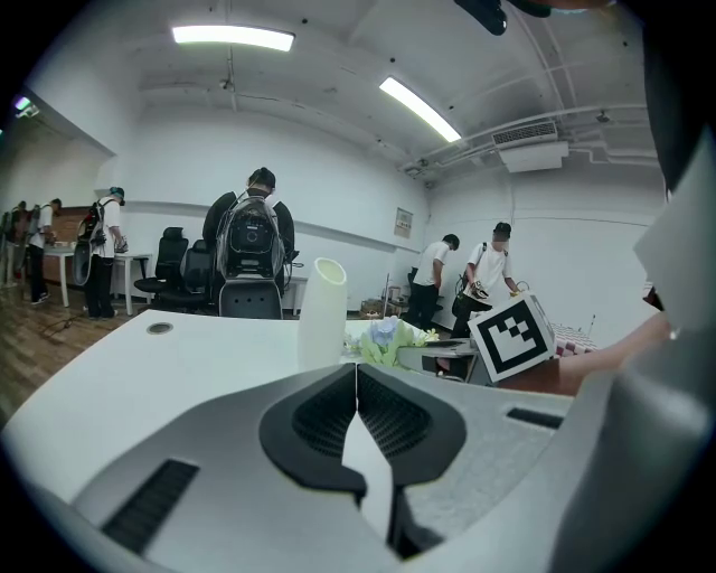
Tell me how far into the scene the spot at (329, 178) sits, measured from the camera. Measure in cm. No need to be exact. Approximately 243 cm.
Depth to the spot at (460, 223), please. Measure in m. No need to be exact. Maybe 2.79 m.
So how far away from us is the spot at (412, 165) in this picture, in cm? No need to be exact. 273 cm, roughly.
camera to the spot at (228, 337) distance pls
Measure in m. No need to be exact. Roughly 0.33 m.
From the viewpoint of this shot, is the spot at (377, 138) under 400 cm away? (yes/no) yes
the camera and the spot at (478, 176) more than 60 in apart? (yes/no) yes
